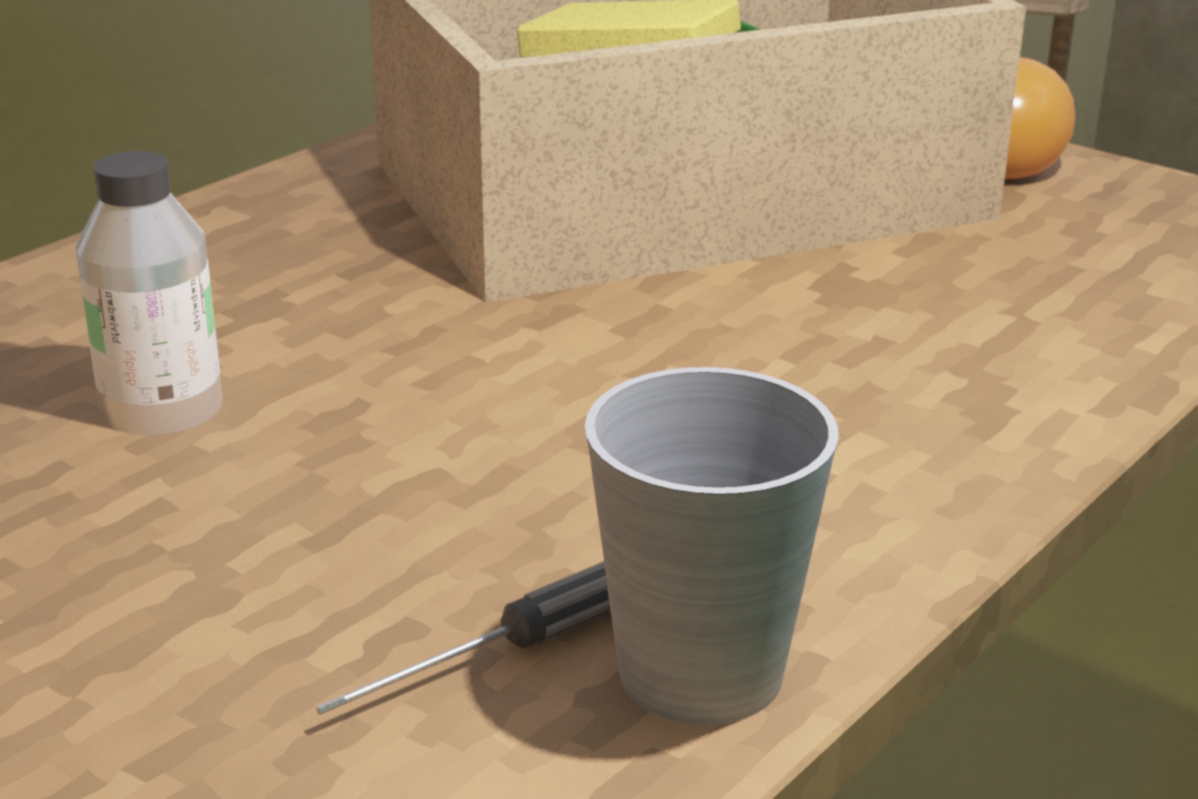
### Need depth of the sponge seen at (625, 24) from the camera.
[A] 152.6 cm [B] 94.7 cm [C] 58.8 cm
B

### What's the distance between the sponge seen at (625, 24) and the screwdriver seen at (519, 623)?
[A] 194.3 cm [B] 42.0 cm [C] 90.4 cm [D] 19.6 cm
B

### I need the depth offset of the bottle seen at (147, 301) relative to the screwdriver seen at (519, 623), please.
[A] 5.4 cm [B] 11.2 cm [C] 23.1 cm
B

### How far into the scene is the cup seen at (707, 546), counting from the camera?
[A] 241.1 cm [B] 499.8 cm [C] 116.3 cm [D] 56.1 cm
D

### Does the gap between the lens and pixel (884, 86) exceed 55 cm?
[A] No [B] Yes
B

### how far away is pixel (212, 214) from the camera in this shot
[A] 150.7 cm [B] 99.0 cm
B

### What's the camera depth reading for pixel (804, 555)?
[A] 58.5 cm [B] 33.1 cm [C] 182.3 cm [D] 103.3 cm
A

